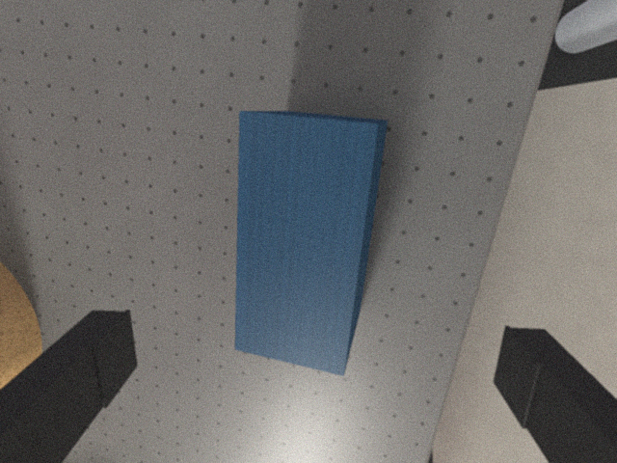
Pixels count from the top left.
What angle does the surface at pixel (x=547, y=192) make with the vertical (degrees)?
0 deg

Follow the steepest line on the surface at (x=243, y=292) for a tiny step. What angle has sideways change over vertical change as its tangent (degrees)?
90 deg

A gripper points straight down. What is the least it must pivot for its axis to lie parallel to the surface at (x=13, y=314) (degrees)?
10 deg

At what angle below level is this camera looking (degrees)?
67 deg

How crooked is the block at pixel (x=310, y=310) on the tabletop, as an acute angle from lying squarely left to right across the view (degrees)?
85 deg

